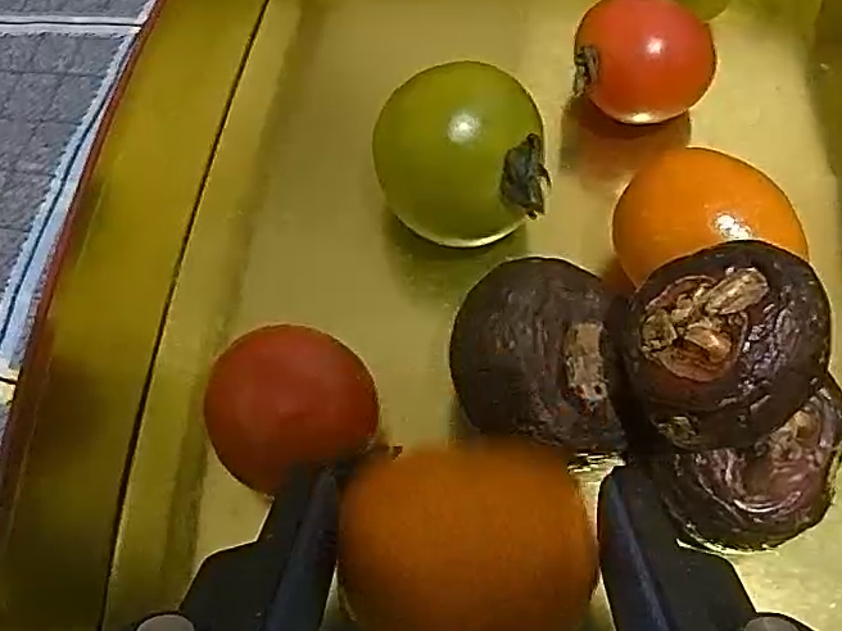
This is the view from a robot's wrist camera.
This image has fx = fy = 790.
Say the red tomato at (641,49) is blown leftward. Does it drift toward the edge or the middle of the image?
=> the middle
Suppose a hand passes sideways just in front of the lens, blocking the red tomato at (641,49) later than the green tomato at (456,136). From which side, right or left, did it enter?
=> left
Using only one horizontal arrow key, which one, right or left, walks a crosshair from the green tomato at (456,136) onto the small orange at (691,200)?
=> right
